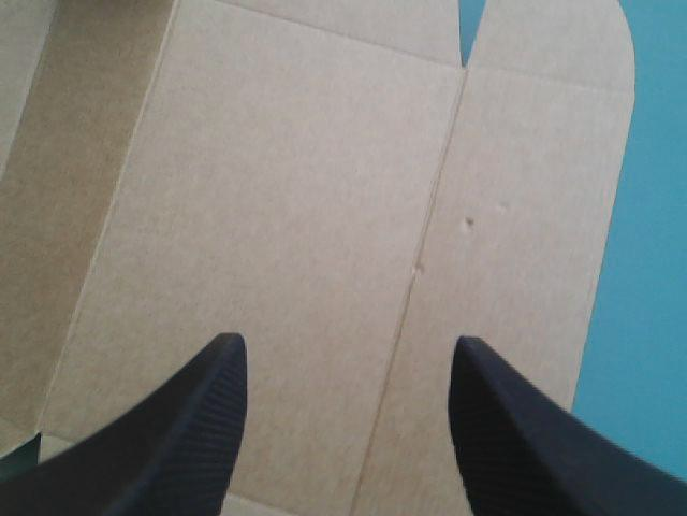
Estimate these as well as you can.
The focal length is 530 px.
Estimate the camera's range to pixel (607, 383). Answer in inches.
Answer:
12.6 in.
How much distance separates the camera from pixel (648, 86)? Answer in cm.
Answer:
38.1 cm.
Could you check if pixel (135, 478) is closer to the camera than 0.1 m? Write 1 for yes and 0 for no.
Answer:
1
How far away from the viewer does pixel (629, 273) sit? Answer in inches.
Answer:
13.4 in.
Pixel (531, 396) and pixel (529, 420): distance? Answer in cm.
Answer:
1.0 cm.
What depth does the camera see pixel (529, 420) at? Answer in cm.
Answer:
8.4 cm.
